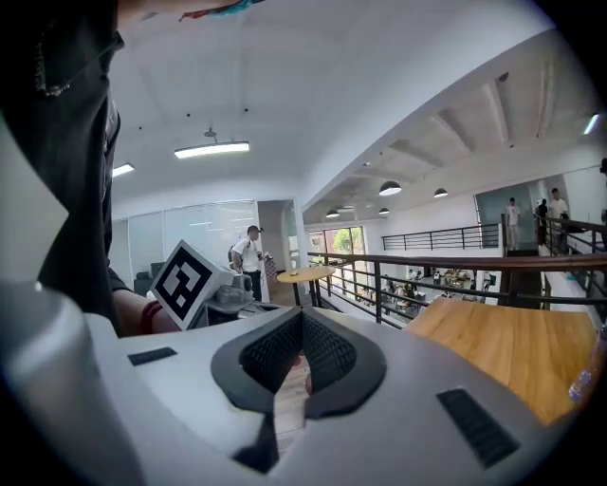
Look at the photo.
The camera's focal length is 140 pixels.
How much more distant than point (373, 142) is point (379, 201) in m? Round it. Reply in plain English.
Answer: I'd say 4.6 m.
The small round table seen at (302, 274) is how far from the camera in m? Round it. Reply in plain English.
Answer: 2.2 m.
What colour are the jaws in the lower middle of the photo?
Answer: Black
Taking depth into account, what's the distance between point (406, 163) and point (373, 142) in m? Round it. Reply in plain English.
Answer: ~4.3 m
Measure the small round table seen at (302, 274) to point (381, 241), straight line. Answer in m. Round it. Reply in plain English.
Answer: About 5.7 m, straight-line.
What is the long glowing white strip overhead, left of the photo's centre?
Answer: It is a ceiling light.
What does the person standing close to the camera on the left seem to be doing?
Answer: Holding or operating a gripper device
